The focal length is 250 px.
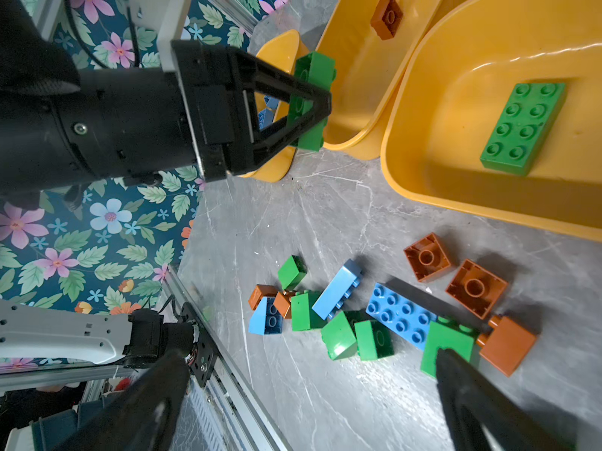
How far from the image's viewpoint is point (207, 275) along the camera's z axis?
1.928ft

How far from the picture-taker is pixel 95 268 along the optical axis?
2.253 feet

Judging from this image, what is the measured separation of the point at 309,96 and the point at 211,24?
2.505ft

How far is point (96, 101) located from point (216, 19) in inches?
31.50

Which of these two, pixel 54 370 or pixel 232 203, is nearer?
pixel 232 203

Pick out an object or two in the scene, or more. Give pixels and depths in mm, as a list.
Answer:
- green lego [315, 72]: 184 mm
- green-lego tub [439, 98]: 254 mm

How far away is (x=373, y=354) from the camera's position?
23.5 centimetres

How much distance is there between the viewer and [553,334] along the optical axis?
175mm

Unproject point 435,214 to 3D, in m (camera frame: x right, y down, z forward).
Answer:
(0.135, -0.011, 0.249)

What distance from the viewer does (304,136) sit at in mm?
194

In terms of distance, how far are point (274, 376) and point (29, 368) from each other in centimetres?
71.7

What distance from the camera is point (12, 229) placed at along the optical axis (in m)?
0.58

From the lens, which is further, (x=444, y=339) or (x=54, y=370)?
(x=54, y=370)

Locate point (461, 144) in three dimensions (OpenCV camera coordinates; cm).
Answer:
(15.6, -7.5, 24.1)

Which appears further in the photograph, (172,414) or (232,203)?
(232,203)

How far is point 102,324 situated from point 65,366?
1.552ft

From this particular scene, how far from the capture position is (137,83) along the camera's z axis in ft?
0.44

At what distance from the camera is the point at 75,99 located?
0.12 metres
